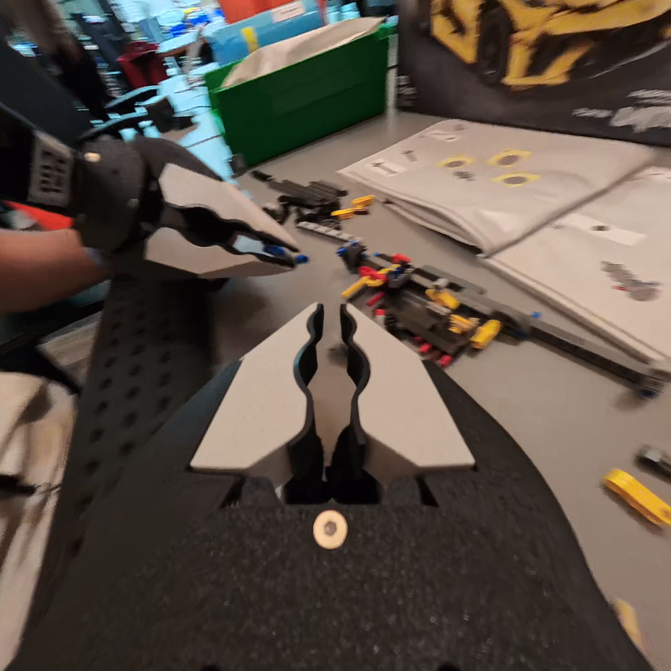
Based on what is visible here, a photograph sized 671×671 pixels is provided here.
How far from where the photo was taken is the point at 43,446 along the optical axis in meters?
0.23

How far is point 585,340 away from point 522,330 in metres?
0.03

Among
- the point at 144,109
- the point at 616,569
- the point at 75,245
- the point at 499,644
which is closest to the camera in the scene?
the point at 499,644

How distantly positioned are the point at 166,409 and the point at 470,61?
0.52 metres

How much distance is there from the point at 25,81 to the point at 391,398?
166.1 centimetres

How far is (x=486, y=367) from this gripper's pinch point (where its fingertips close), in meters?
0.11

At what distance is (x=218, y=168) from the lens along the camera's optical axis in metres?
0.50

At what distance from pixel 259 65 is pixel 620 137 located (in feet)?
1.48

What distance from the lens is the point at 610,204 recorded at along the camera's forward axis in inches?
9.32

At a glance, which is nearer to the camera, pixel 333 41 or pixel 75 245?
pixel 75 245

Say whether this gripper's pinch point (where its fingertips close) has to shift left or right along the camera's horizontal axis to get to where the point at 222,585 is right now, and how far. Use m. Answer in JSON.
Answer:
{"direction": "left", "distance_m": 0.017}

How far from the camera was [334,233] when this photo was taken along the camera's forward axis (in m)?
0.29

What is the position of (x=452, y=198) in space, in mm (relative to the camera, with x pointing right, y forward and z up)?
(113, 271, 132)

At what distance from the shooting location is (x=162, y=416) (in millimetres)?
185

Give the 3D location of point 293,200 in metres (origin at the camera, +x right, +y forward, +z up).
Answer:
(-0.052, 0.353, 0.169)

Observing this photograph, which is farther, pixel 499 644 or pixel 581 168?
pixel 581 168

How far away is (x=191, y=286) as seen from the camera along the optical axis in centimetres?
27.4

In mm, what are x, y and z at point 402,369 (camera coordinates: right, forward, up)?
(22, 91, -11)

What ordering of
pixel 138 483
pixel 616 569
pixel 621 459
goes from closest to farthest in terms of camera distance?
pixel 138 483 < pixel 616 569 < pixel 621 459

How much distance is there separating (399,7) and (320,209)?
32.9cm

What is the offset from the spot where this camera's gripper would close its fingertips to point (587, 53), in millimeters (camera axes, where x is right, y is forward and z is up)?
(250, 126, 264)

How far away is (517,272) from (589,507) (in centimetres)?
15.6

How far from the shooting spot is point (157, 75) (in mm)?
2244

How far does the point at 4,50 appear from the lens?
37.67 inches

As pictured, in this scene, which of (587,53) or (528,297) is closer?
(528,297)

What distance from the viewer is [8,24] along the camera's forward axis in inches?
71.15

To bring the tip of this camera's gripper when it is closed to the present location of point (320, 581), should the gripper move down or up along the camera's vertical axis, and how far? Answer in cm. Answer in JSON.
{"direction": "down", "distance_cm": 5.3}
